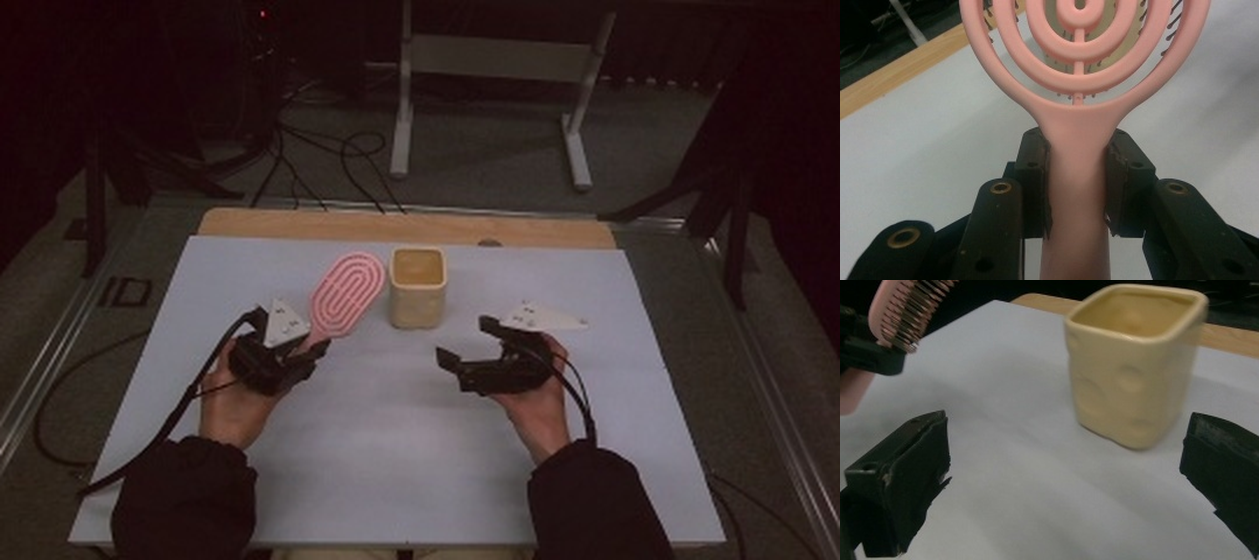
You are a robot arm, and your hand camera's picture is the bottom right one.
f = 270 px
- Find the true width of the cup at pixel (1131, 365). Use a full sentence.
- The span of the cup at pixel (1131, 365) from edge to edge is 102 mm.
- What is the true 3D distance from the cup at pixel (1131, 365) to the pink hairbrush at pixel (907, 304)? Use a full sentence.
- In the real scene, the cup at pixel (1131, 365) and the pink hairbrush at pixel (907, 304) are separated by 152 mm, point to point.
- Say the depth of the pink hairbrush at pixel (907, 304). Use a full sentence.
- The distance from the camera to the pink hairbrush at pixel (907, 304) is 178 mm.
